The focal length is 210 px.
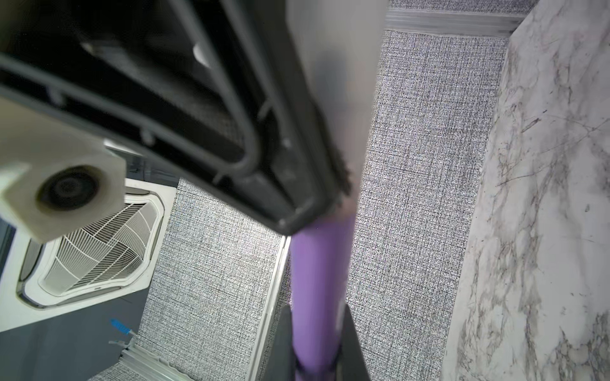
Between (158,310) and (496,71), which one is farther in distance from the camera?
(158,310)

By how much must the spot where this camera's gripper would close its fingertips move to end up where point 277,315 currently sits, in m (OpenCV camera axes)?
(-0.107, 0.301, 0.564)

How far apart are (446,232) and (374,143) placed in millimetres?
311

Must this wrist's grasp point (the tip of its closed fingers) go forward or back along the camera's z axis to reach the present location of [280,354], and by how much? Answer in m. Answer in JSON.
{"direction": "back", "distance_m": 0.029}

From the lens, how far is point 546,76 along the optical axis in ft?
1.24

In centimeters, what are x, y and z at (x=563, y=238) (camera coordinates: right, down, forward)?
(33.0, 5.4, 27.9)

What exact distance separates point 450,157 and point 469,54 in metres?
0.29

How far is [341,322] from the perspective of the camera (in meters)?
0.06

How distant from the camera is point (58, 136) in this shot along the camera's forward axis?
0.07m

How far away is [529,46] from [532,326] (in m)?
0.51

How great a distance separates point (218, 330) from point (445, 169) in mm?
840

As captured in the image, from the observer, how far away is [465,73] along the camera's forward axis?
24.27 inches

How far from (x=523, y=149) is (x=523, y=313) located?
268 mm

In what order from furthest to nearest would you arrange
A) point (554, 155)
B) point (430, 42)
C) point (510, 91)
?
point (430, 42), point (510, 91), point (554, 155)

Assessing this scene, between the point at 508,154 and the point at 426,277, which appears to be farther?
the point at 426,277

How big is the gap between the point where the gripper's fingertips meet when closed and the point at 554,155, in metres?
0.44

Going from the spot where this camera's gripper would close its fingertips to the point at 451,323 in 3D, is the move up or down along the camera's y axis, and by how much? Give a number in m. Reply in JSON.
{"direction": "down", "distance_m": 0.232}

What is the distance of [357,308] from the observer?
0.62m

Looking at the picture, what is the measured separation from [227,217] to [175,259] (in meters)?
0.25

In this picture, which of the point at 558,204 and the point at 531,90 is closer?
the point at 558,204

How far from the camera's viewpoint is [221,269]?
0.72 m

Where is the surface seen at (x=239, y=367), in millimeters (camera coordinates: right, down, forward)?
(-227, 504, 661)

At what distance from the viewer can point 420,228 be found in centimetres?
60.1

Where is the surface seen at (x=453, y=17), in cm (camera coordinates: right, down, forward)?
(39.9, -47.0, 60.5)

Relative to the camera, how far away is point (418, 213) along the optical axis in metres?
0.61

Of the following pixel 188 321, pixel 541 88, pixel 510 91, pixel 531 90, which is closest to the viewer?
pixel 541 88

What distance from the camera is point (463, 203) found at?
574mm
